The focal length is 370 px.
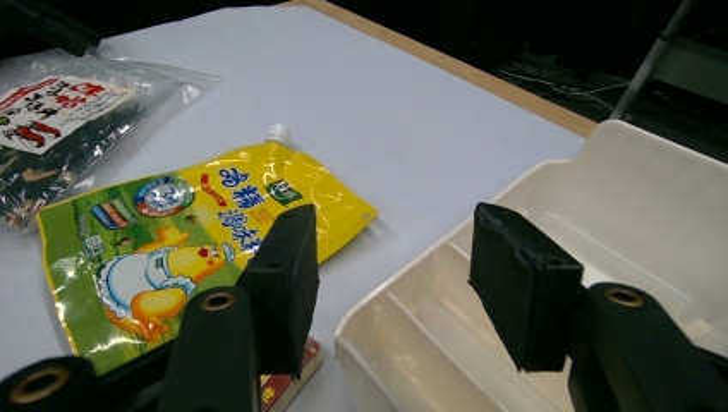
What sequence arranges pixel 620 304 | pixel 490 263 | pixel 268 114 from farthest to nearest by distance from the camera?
pixel 268 114
pixel 490 263
pixel 620 304

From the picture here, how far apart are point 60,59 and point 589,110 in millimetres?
1867

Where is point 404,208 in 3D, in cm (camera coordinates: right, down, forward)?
(3.4, 0.2, 31.1)

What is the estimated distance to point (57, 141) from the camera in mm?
314

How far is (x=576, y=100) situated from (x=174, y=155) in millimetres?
1864

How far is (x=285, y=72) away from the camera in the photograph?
0.456 metres

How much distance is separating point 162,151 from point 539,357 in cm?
36.0

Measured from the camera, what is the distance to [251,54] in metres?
0.484

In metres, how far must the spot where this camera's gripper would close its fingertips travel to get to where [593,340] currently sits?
0.060

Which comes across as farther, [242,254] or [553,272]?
[242,254]

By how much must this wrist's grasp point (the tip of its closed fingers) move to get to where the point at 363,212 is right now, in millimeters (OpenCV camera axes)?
(-9, -2, 171)

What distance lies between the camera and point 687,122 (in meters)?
1.620

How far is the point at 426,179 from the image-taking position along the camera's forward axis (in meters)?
0.336

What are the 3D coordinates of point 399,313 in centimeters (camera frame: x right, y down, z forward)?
(1.8, 5.3, 18.5)

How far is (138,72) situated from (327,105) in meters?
0.225

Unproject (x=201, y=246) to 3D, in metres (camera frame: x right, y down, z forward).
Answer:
(-0.109, 0.027, 0.250)

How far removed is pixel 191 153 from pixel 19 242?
0.140 m

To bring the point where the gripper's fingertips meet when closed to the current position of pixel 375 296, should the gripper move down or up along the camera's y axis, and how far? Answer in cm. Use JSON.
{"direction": "down", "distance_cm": 4.0}

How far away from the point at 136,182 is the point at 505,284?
0.982 ft

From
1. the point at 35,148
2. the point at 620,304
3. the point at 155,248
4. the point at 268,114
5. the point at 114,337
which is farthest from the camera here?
the point at 268,114

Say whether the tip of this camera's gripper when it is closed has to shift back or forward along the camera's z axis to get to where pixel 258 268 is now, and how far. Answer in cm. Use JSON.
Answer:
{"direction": "back", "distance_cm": 4.3}

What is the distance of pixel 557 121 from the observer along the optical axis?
1.401 feet

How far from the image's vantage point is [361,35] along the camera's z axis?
21.27 inches

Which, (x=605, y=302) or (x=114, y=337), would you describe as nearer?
(x=605, y=302)

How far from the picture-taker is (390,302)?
0.190 meters

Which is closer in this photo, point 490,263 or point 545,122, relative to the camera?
point 490,263

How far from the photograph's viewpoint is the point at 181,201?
282 mm
